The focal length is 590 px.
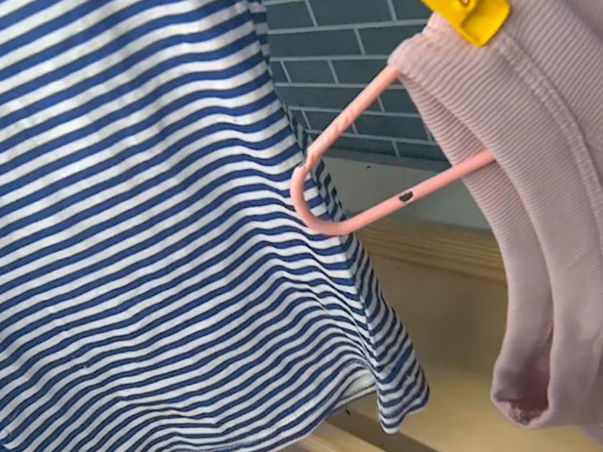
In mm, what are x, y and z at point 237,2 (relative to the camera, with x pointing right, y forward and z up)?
(-33, 287, 103)

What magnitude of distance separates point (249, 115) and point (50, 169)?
0.110 meters

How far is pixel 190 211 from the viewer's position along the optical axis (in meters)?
0.344

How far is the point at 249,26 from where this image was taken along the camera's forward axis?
0.966 ft

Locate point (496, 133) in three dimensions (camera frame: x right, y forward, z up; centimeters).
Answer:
(5.9, 18.6, 2.7)

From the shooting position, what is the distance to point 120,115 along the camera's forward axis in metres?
0.300

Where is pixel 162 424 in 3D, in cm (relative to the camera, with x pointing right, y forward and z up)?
(-10.2, 41.8, -13.4)

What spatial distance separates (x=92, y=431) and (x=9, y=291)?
11.9 centimetres

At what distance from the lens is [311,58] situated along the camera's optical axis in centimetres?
83.4

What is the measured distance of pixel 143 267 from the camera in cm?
35.1

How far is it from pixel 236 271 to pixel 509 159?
0.218m

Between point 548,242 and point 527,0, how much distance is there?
0.088 m

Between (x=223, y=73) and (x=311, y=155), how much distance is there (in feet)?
0.439

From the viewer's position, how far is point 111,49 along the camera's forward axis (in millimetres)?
282

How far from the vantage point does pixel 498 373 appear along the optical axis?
0.302m

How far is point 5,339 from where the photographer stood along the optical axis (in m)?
0.363

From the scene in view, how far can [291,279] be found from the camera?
386 mm
